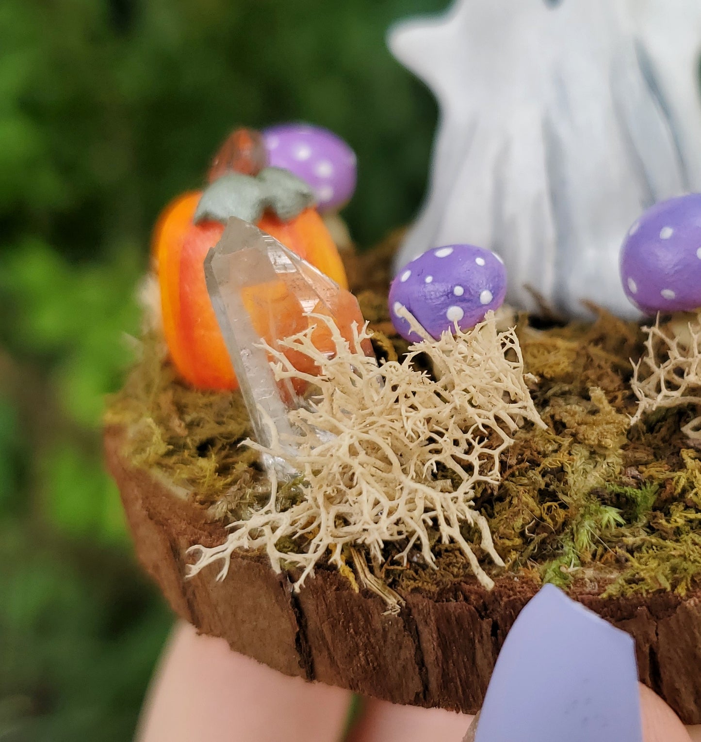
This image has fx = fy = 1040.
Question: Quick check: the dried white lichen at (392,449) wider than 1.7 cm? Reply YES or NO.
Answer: YES

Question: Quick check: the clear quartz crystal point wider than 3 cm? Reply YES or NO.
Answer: NO

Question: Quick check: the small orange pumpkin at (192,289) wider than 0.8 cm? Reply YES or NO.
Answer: YES

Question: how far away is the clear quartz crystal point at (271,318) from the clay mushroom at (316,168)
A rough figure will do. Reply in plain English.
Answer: It comes to 4 cm.

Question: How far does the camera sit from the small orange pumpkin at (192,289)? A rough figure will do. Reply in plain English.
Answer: It's about 10 cm away.

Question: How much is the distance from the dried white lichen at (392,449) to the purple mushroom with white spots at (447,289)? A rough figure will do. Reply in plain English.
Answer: Approximately 2 cm.

